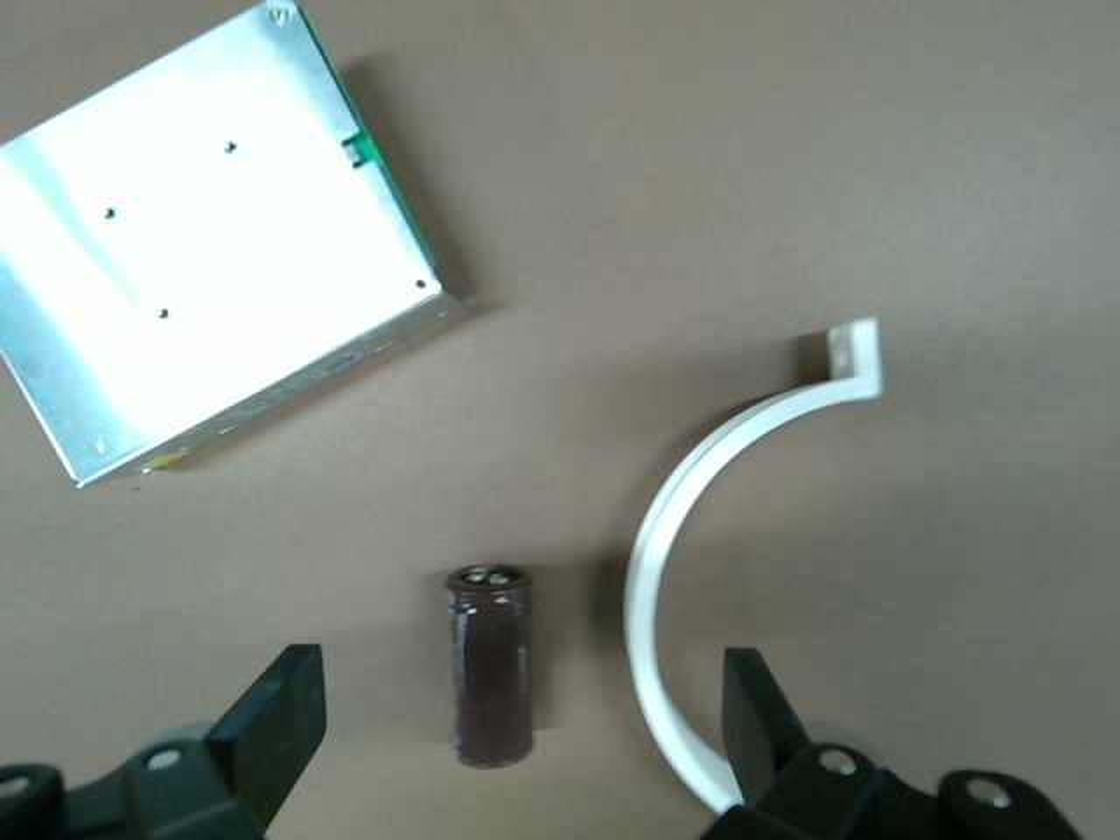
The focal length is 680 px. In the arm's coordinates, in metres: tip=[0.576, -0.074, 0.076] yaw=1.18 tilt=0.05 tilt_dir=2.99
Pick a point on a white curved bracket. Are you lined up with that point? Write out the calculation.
White curved bracket: pixel (702, 769)
Going straight down, the gripper lands at: (540, 589)
Offset right in the image ≈ 0.054 m
Offset up in the image ≈ -0.056 m
Image right, in the arm's axes = (cos(yaw), sin(yaw)) = (cos(1.18), sin(1.18)) = (0.381, 0.925)
Image up, in the arm's axes = (-sin(yaw), cos(yaw)) = (-0.925, 0.381)
Move = offset right · image right + offset up · image up = 0.054 · (0.381, 0.925) + (-0.056) · (-0.925, 0.381) = (0.072, 0.029) m
Target = tip + move = (0.576, -0.074) + (0.072, 0.029) = (0.648, -0.045) m
Distance to move = √(0.072² + 0.029²) = 0.078 m
Lined up (within 0.02 m)? 0.078 ≥ 0.02, so no
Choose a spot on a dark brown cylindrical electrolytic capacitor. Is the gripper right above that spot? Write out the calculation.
Dark brown cylindrical electrolytic capacitor: pixel (487, 595)
Going straight down, the gripper lands at: (540, 589)
Offset right in the image ≈ -0.016 m
Offset up in the image ≈ 0.005 m
Image right, in the arm's axes = (cos(yaw), sin(yaw)) = (cos(1.18), sin(1.18)) = (0.381, 0.925)
Image up, in the arm's axes = (-sin(yaw), cos(yaw)) = (-0.925, 0.381)
Move = offset right · image right + offset up · image up = -0.016 · (0.381, 0.925) + 0.005 · (-0.925, 0.381) = (-0.011, -0.013) m
Target = tip + move = (0.576, -0.074) + (-0.011, -0.013) = (0.565, -0.087) m
Distance to move = √((-0.011)² + (-0.013)²) = 0.017 m
Lined up (within 0.02 m)? 0.017 < 0.02, so yes
